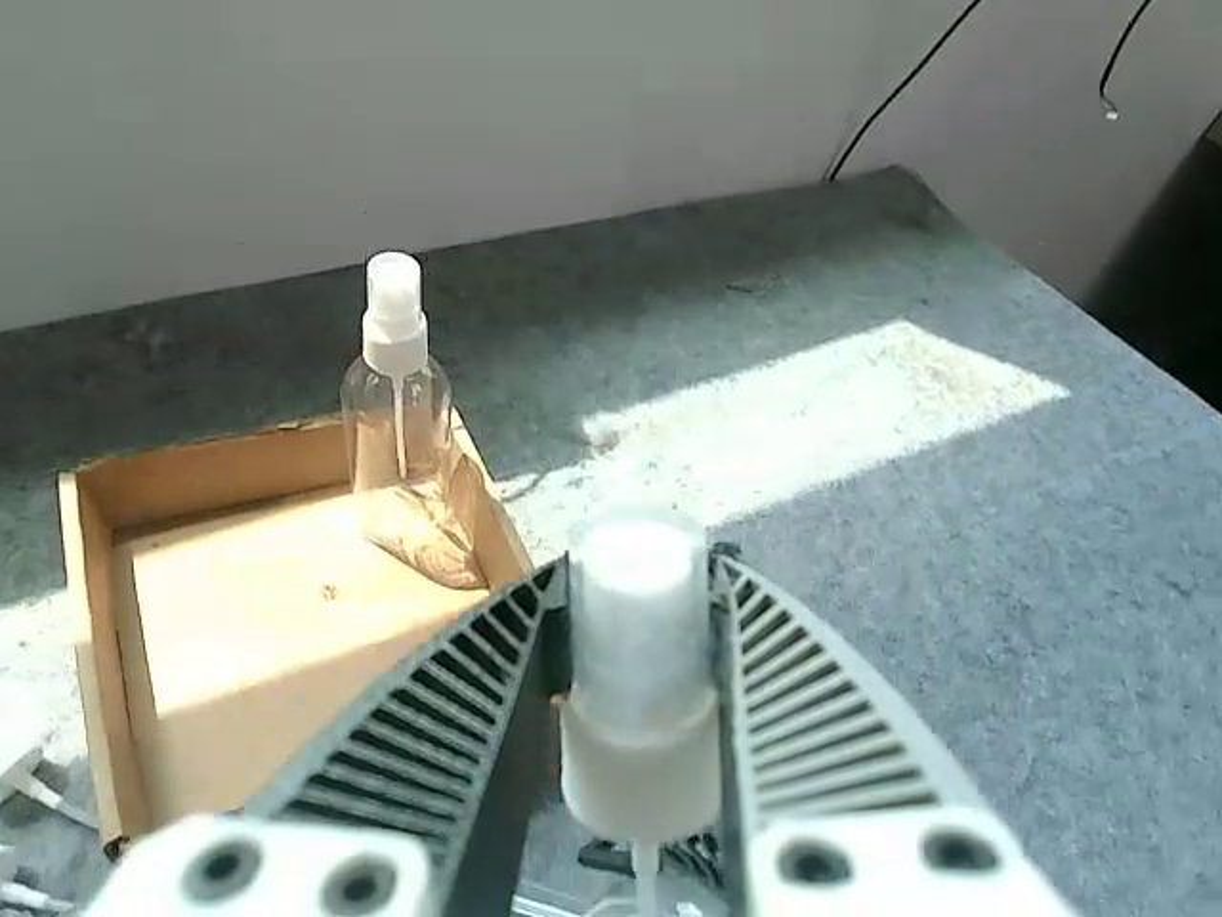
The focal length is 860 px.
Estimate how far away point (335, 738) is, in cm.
9.6
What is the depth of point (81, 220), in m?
0.40
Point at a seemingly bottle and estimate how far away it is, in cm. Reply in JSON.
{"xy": [405, 457], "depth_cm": 34.1}
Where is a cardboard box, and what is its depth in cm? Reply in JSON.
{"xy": [239, 612], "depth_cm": 34.1}
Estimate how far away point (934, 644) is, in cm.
39.5
